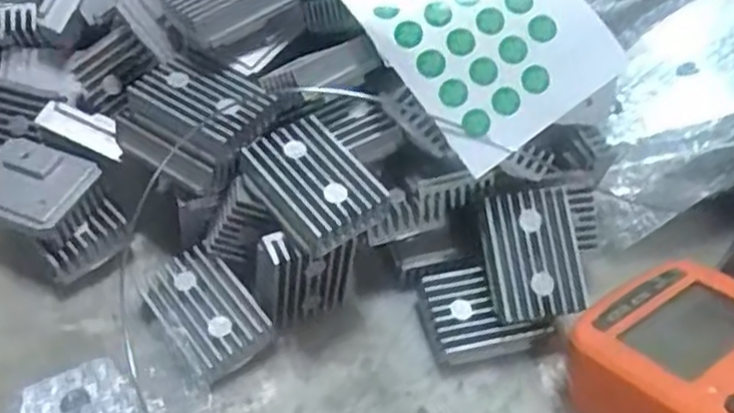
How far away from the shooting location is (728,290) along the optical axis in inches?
10.78

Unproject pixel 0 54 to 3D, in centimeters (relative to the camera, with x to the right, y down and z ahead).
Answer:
(-15.9, -6.6, 33.6)

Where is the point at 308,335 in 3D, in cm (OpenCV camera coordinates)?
(-2.2, 4.8, 28.8)

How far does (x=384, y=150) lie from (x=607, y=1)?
126mm

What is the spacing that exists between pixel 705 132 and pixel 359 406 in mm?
170

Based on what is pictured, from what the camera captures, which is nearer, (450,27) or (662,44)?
(450,27)

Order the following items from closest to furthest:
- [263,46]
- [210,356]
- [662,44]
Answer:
[210,356] → [263,46] → [662,44]

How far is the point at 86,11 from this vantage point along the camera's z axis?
1.074ft

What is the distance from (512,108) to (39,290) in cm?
18.5

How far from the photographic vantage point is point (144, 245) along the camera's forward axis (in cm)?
30.6

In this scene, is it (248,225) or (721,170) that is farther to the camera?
(721,170)

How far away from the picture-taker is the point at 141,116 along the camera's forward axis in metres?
0.278

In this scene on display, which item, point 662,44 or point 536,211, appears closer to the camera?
point 536,211

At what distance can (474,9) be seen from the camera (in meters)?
0.275

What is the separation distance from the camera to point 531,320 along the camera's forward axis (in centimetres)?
28.0

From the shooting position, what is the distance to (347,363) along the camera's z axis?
281mm

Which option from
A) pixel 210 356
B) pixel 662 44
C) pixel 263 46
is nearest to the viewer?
pixel 210 356

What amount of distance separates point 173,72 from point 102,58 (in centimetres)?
5.0

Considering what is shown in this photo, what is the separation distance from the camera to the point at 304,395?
273mm

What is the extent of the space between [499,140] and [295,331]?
102 millimetres

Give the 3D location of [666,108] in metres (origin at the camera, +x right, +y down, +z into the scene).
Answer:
(0.121, -0.039, 0.314)

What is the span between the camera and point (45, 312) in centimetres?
28.2
